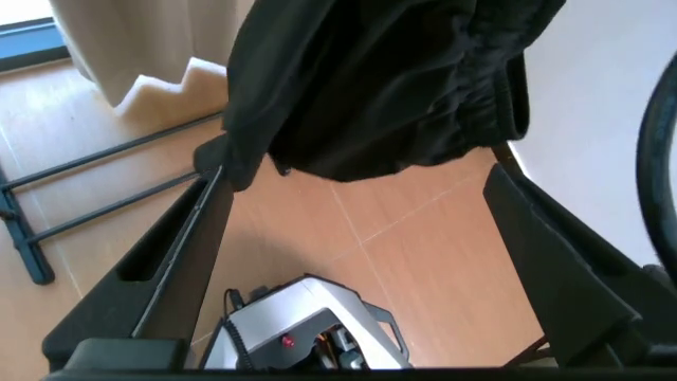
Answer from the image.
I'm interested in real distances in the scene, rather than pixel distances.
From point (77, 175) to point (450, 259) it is 1357 mm.
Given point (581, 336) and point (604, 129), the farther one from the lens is point (604, 129).
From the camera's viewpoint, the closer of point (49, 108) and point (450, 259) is point (49, 108).
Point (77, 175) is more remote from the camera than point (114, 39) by 154 mm.
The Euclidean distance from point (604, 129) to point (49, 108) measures 1826 mm.
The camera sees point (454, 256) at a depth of 1445 mm.
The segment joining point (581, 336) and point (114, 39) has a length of 1094 mm.
